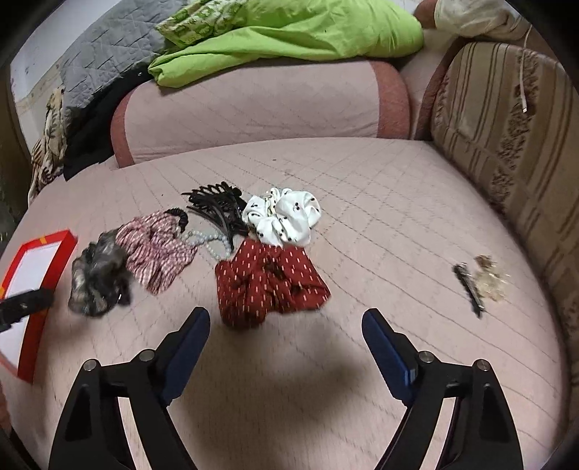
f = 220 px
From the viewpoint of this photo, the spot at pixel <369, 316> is 10.1 cm away.
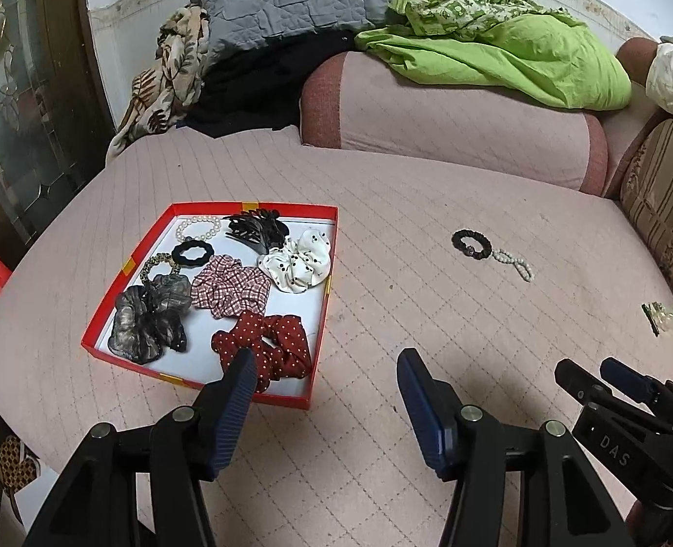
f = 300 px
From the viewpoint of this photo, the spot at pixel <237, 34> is 55.4 cm away.
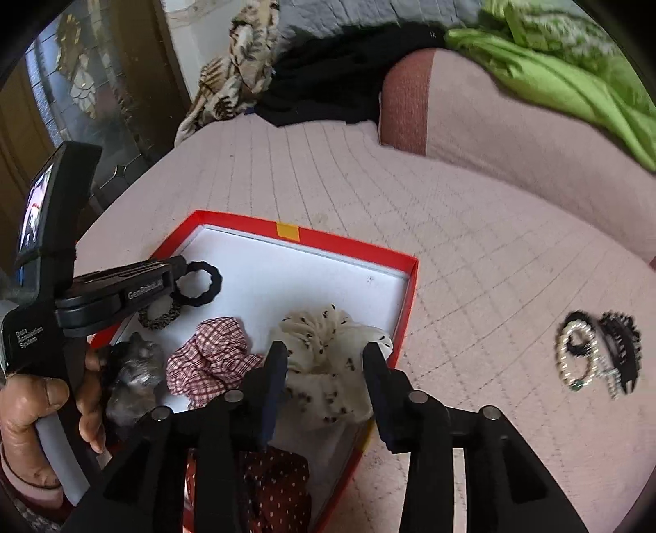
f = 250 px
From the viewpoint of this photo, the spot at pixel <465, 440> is 6.1 cm away.
